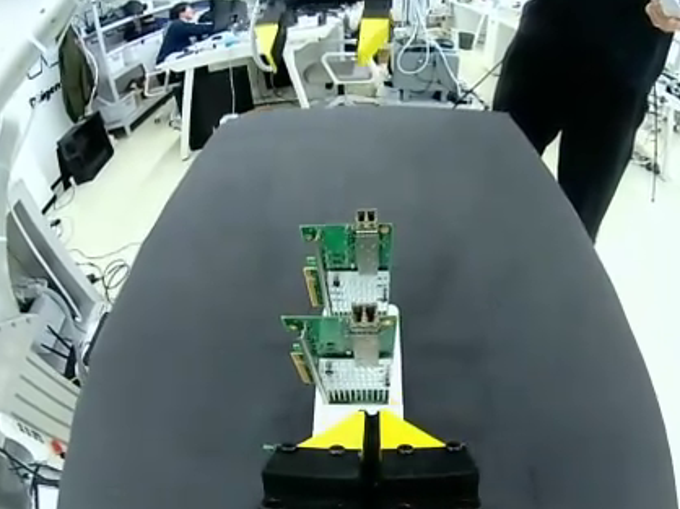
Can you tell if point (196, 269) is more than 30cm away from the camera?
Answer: yes
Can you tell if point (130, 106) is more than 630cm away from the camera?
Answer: no
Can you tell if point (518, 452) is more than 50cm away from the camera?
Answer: no
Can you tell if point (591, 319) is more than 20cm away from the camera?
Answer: yes
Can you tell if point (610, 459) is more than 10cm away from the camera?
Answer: yes
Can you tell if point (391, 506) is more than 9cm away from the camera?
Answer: no
